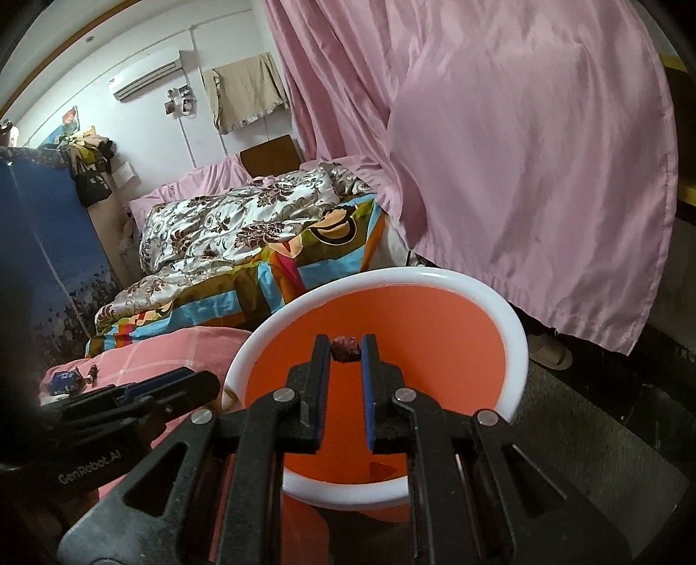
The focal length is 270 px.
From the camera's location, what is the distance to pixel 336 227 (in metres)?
0.704

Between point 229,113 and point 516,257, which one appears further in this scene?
point 229,113

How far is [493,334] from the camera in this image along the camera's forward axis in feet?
0.702

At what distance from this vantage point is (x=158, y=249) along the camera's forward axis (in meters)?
1.134

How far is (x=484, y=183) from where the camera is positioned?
1.109ft

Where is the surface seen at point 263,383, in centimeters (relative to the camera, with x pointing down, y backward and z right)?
(11.6, -26.2, -8.5)

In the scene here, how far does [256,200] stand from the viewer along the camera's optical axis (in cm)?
99.7

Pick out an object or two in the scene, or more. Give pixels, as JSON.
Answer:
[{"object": "small blue wrapper", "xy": [64, 377]}, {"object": "little dark stub", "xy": [92, 373]}]

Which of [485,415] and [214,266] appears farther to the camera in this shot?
[214,266]

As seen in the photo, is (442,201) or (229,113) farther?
(229,113)

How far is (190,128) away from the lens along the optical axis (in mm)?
2038

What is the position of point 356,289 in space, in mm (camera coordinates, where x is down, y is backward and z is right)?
(17, -345, 19)

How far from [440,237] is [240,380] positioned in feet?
1.467

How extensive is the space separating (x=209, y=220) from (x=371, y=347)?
4.192ft

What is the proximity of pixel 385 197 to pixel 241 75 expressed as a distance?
2.443 metres

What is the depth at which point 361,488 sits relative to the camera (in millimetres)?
118

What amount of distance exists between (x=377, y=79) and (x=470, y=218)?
0.879 m

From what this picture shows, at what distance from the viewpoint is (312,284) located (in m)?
0.677
